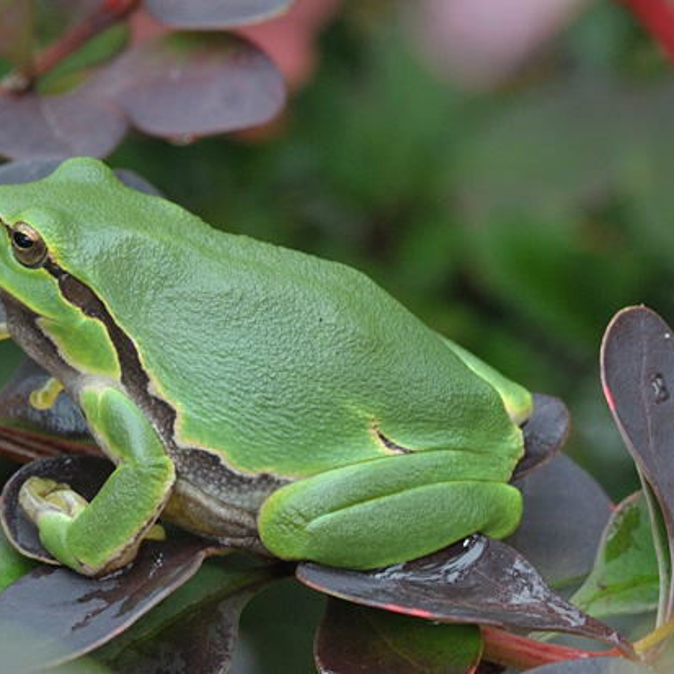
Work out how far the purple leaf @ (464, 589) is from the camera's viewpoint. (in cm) ~11.7 cm.
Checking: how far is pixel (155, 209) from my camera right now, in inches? ~5.7 in.
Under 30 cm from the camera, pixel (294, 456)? Yes.
